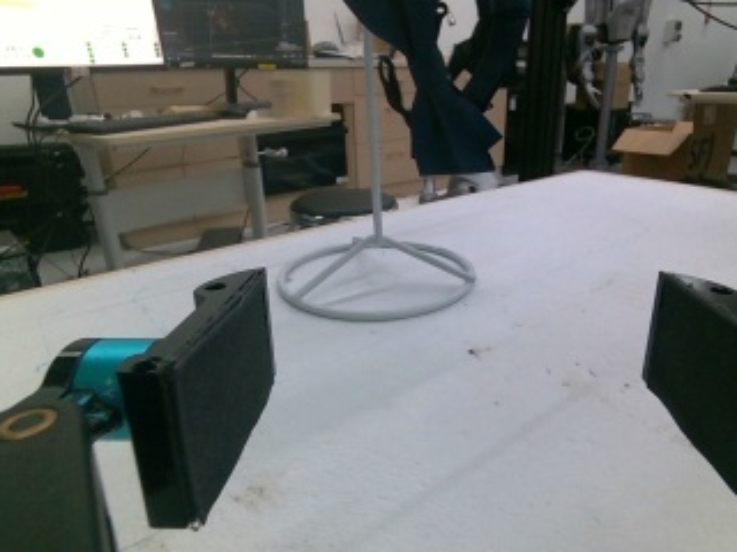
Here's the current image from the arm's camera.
Query: Work out whether the surface at 528,479 or the surface at 521,189 is the more distant one.
[A] the surface at 521,189 [B] the surface at 528,479
Result: A
Query: Which is the closer of the two, the surface at 560,327 or the surface at 120,40?
[A] the surface at 560,327 [B] the surface at 120,40
Result: A
Query: What distance separates the surface at 49,208 from the camera?
[A] 1420 centimetres [B] 789 centimetres [C] 438 centimetres [D] 243 centimetres
Result: D
Query: What's the camera depth reading for the surface at 374,281?
[A] 19 centimetres [B] 35 centimetres
Result: B
Query: the depth at the surface at 12,182?
[A] 146 centimetres [B] 234 centimetres [C] 376 centimetres [D] 603 centimetres
Result: B
